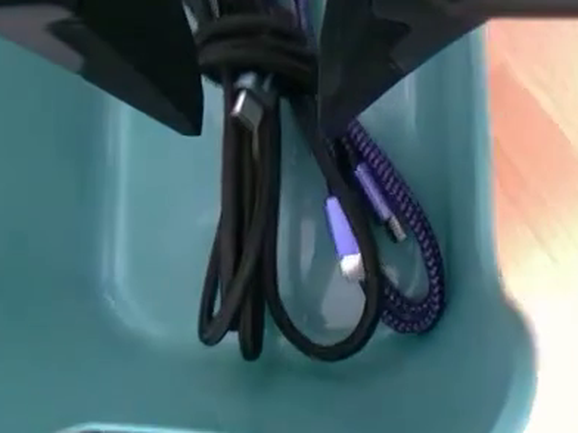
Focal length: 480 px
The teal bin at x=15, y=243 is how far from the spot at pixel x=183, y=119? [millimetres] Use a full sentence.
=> Taking depth into account, the spot at pixel x=183, y=119 and the teal bin at x=15, y=243 are 82 millimetres apart.
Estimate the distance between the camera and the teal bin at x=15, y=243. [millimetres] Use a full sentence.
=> The teal bin at x=15, y=243 sits 144 millimetres from the camera.
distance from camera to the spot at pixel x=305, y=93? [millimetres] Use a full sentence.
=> In camera coordinates, the spot at pixel x=305, y=93 has a depth of 127 millimetres.
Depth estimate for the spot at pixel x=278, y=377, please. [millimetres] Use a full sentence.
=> From where the picture was taken, the spot at pixel x=278, y=377 is about 129 millimetres away.
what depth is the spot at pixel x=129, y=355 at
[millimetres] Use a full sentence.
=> Along the camera's viewing axis, the spot at pixel x=129, y=355 is 149 millimetres out.
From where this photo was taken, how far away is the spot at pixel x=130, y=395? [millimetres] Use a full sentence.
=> The spot at pixel x=130, y=395 lies at roughly 126 millimetres from the camera.
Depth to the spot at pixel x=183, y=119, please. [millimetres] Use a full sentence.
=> The spot at pixel x=183, y=119 has a depth from the camera of 95 millimetres.
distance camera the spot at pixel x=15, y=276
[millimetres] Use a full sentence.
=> Along the camera's viewing axis, the spot at pixel x=15, y=276 is 142 millimetres out.
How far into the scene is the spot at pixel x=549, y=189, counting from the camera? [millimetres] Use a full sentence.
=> The estimated depth of the spot at pixel x=549, y=189 from the camera is 131 millimetres.
